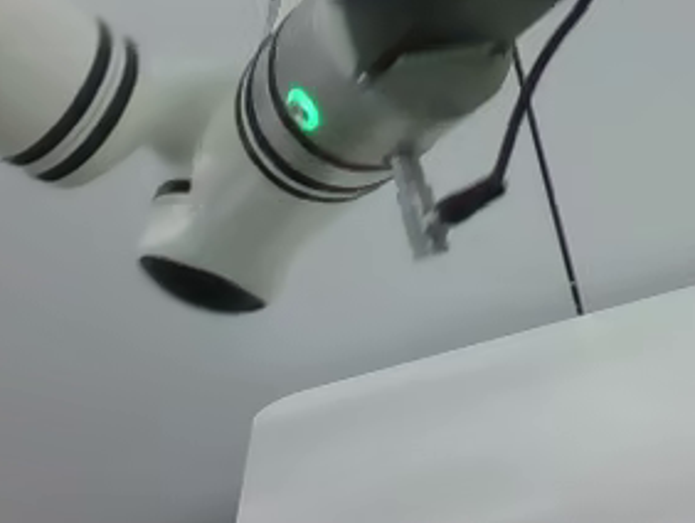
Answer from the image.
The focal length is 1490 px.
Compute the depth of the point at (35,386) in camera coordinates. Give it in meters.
0.908 m
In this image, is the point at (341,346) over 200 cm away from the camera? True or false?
false
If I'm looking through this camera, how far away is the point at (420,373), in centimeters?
86.9 cm
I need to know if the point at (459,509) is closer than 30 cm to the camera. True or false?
false
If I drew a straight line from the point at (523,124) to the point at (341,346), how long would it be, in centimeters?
17.2 cm
